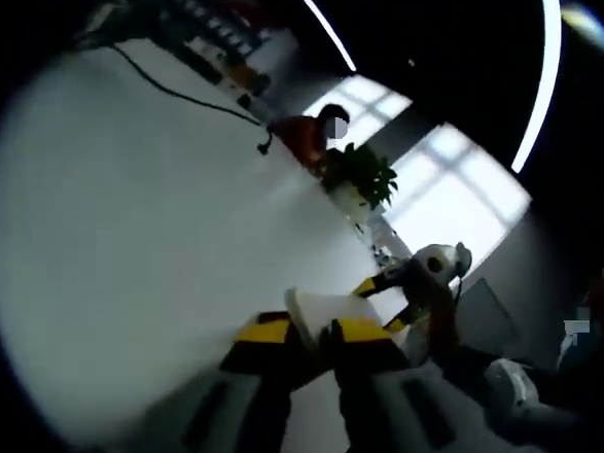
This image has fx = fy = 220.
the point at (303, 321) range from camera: 4.5in.
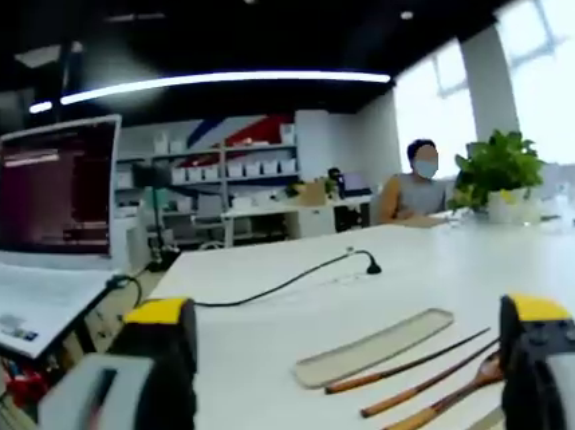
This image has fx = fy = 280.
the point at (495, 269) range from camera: 18.4in.
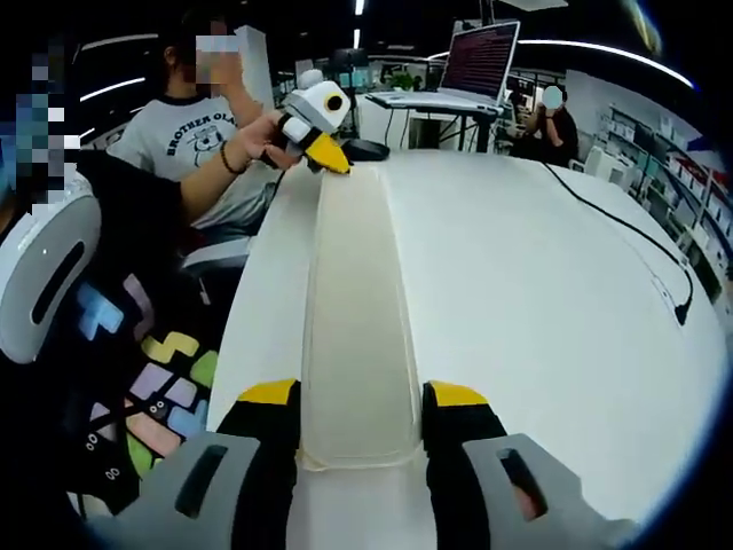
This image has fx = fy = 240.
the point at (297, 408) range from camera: 3.5in.
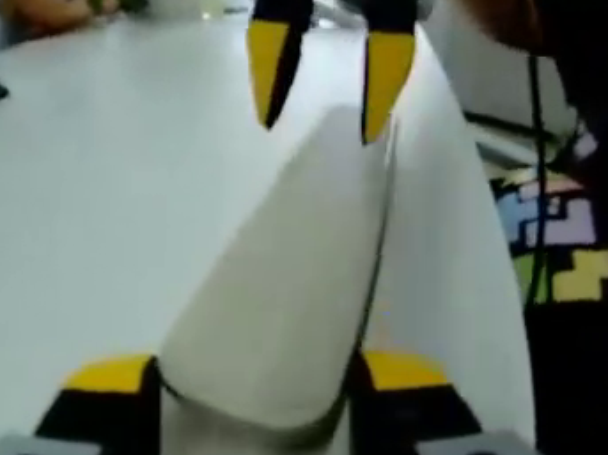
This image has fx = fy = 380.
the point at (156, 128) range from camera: 11.5in.
